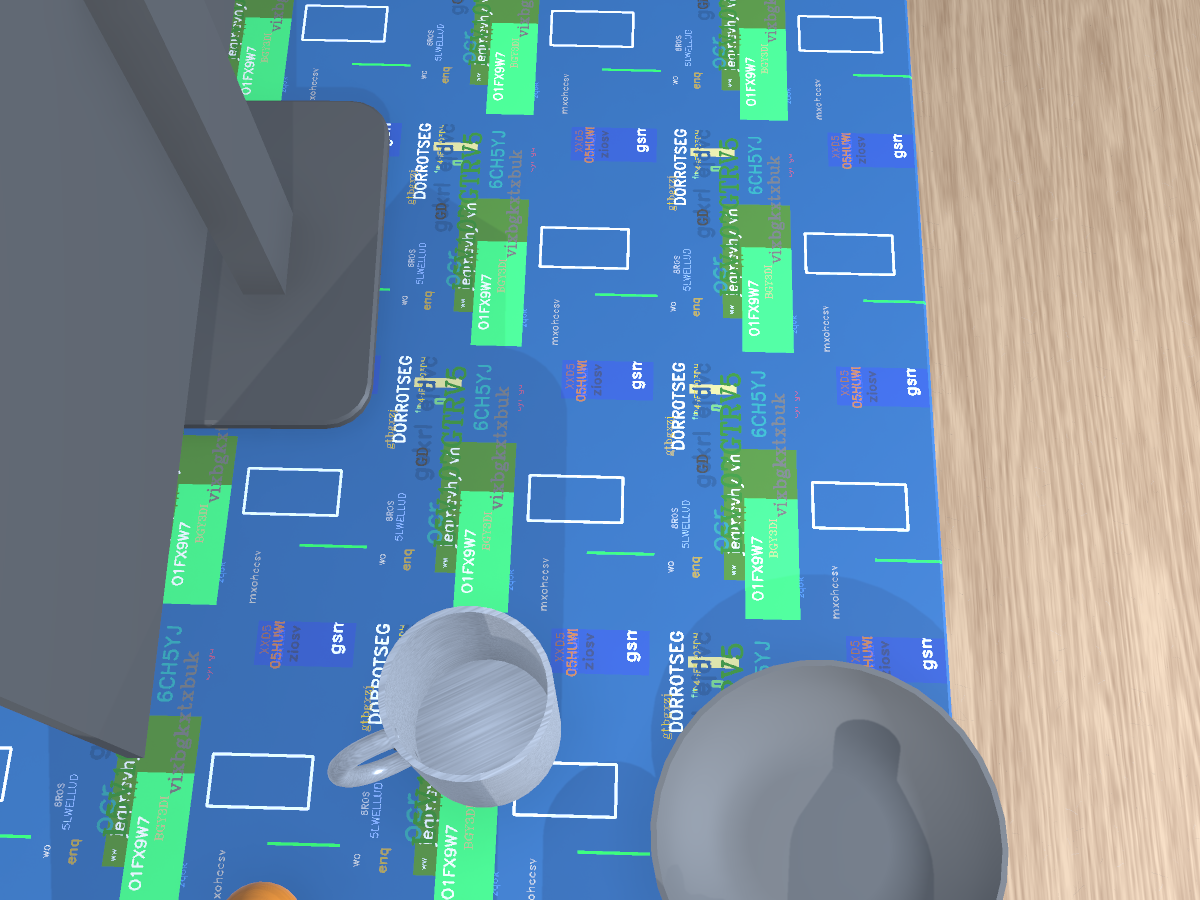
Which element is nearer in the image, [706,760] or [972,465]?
[706,760]

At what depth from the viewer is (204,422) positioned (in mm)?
778

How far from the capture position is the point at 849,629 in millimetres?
745

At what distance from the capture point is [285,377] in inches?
30.97

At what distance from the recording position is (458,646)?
27.36 inches

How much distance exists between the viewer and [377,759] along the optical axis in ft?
2.36

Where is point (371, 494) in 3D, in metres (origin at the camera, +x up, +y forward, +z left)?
(-0.025, 0.772, 0.130)

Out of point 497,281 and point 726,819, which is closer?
point 726,819

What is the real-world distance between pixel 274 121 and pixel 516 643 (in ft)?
1.26

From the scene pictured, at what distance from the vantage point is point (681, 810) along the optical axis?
692 mm

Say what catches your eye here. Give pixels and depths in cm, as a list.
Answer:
- monitor (119, 312): 60.4 cm

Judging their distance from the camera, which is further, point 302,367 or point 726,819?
point 302,367

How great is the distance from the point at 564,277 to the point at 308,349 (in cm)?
15.8

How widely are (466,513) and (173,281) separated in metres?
0.20

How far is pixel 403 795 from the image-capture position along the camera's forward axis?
71.4cm

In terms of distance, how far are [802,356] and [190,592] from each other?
37.6cm

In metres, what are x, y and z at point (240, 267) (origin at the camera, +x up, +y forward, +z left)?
(0.104, 0.774, 0.205)

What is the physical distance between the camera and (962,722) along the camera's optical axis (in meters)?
1.43
